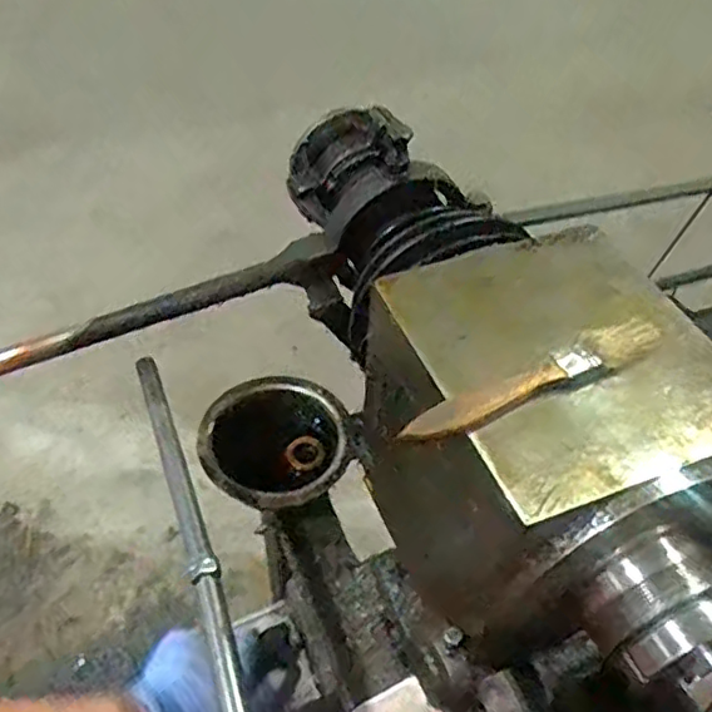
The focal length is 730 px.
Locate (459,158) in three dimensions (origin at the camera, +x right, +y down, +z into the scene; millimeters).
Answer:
(207, -394, 1465)

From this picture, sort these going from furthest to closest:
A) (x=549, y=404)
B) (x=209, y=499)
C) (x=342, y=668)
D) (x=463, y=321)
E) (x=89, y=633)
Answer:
(x=209, y=499)
(x=89, y=633)
(x=342, y=668)
(x=463, y=321)
(x=549, y=404)

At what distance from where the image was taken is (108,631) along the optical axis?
4.279 feet

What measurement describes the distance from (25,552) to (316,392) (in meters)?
1.052

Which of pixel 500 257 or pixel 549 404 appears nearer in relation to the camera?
pixel 549 404

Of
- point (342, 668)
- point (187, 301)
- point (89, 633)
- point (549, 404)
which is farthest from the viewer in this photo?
point (89, 633)

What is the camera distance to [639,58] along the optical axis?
1.470 m

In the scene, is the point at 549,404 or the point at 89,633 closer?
the point at 549,404

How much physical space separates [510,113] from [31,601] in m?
1.310

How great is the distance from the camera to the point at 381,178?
1.749ft

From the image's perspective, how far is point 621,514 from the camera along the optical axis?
13.09 inches

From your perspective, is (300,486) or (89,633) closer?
(300,486)

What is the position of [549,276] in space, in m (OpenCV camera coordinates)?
(0.112, -0.046, 0.426)

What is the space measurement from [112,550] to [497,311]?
1.218m

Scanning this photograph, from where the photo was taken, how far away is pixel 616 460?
1.130 feet

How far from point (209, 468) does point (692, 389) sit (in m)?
0.411

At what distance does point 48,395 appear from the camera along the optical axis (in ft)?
5.199

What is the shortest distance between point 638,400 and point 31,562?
1.364 metres

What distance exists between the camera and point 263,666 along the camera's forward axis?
0.593 meters

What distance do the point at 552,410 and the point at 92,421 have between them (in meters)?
1.412

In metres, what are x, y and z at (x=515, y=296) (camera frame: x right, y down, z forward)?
(0.092, -0.034, 0.421)

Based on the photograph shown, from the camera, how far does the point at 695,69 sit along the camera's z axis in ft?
4.984

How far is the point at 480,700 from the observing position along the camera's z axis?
44.0 centimetres
